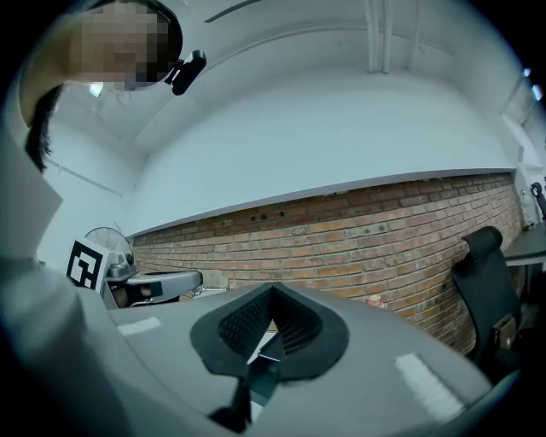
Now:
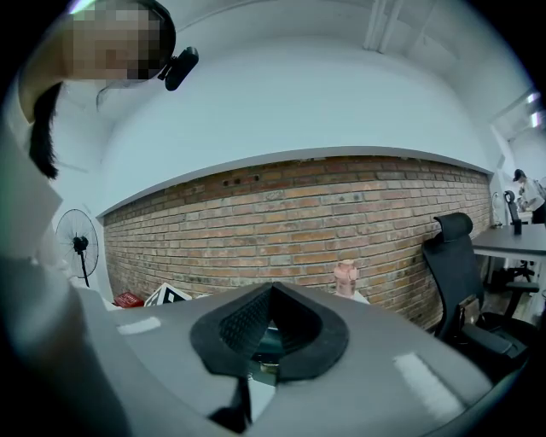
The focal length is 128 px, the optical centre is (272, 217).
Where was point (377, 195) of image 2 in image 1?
[402, 223]
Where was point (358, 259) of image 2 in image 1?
[386, 293]
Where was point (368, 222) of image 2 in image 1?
[395, 252]
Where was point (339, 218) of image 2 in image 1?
[366, 251]
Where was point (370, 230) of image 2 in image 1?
[398, 260]
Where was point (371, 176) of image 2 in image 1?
[395, 204]
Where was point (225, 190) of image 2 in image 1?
[252, 225]
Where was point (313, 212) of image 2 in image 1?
[339, 247]
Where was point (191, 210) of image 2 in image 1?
[219, 242]
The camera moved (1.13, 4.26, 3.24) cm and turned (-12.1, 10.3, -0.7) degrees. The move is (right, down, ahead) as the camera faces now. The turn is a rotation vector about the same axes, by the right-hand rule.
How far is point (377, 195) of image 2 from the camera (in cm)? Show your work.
Match in image 1: (402, 223)
Lens distortion: too large to triangulate
Estimated depth ≈ 61.0 cm
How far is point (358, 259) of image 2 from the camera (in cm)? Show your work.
Match in image 1: (386, 293)
Lens distortion: too large to triangulate
Estimated depth ≈ 60.3 cm
